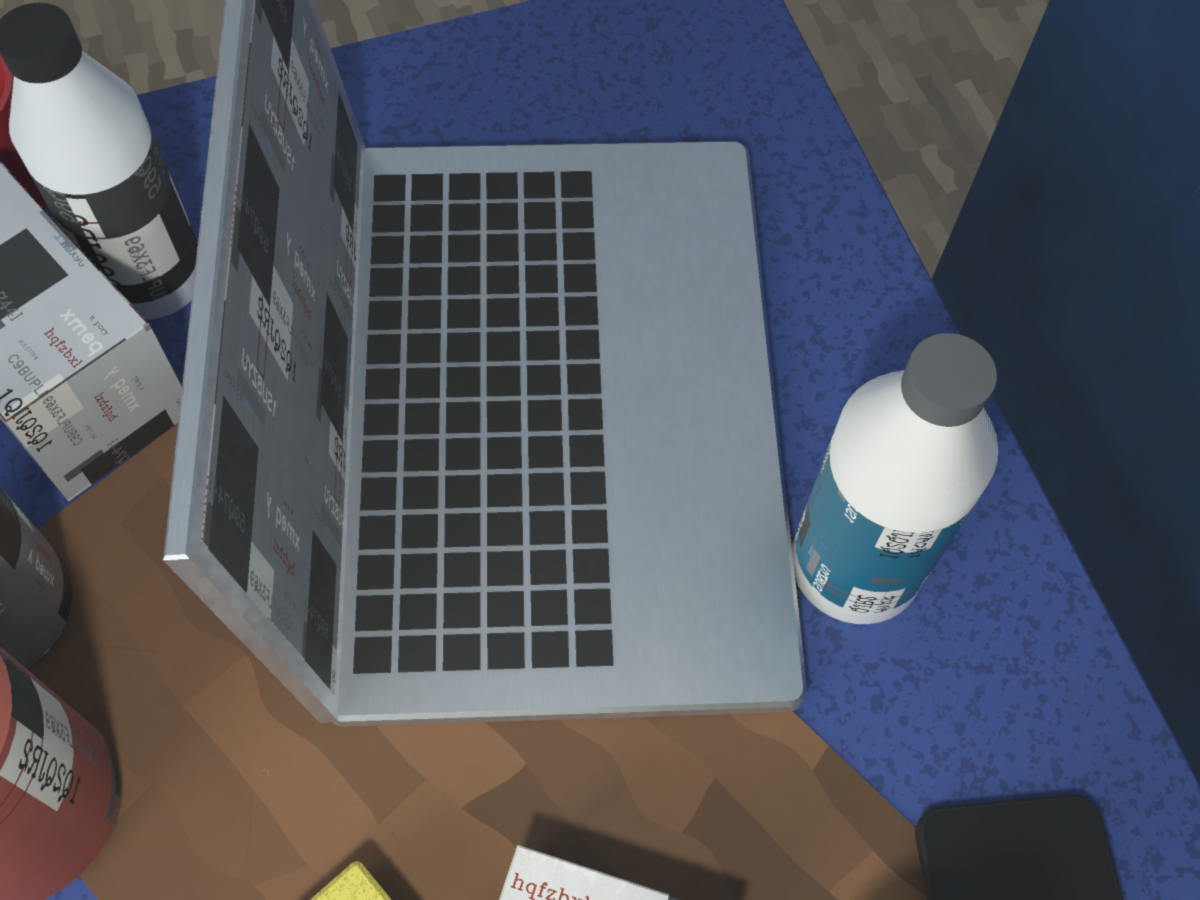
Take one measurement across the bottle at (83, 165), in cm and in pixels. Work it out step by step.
Real size ≈ 5.4 cm
Opposite edges: (39, 190), (150, 129)
Size in the image = √((150 - 39)² + (190 - 129)²) = 127 px
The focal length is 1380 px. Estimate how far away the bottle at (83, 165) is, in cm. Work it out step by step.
Depth = focal length · real size / size in the image = 1380 · 5.4 / 127 = 58.7 cm
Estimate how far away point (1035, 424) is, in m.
1.157
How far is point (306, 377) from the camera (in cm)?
56.2
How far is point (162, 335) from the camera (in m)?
0.674
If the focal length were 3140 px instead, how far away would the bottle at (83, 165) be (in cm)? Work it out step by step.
Depth = focal length · real size / size in the image = 3140 · 5.4 / 127 = 133.5 cm
